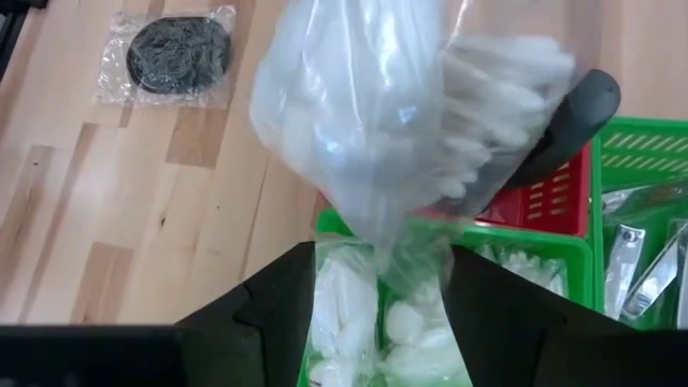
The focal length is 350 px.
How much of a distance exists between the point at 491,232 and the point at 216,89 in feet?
0.808

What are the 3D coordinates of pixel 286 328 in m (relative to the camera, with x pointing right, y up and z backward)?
(-0.012, -0.028, -0.074)

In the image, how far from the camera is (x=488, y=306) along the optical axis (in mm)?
75

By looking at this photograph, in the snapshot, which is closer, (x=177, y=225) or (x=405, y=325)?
(x=405, y=325)

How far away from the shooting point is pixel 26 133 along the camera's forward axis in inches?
12.25

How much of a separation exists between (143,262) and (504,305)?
28.2 centimetres

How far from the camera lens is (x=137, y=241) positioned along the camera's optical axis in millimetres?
278

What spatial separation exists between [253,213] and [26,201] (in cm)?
20.4

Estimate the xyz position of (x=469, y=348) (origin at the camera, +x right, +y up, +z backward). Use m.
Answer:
(0.031, -0.038, -0.085)

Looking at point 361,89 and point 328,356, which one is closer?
point 361,89

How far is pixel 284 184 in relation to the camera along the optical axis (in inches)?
10.82

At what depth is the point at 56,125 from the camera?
1.016 ft

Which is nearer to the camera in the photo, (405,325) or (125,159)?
(405,325)

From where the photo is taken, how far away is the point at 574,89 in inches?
6.04

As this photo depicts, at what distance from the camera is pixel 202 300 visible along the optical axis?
10.33 inches

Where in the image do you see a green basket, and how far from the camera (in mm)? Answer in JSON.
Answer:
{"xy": [355, 333], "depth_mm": 170}

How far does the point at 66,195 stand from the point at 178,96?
12.7cm

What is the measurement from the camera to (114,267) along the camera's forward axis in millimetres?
275
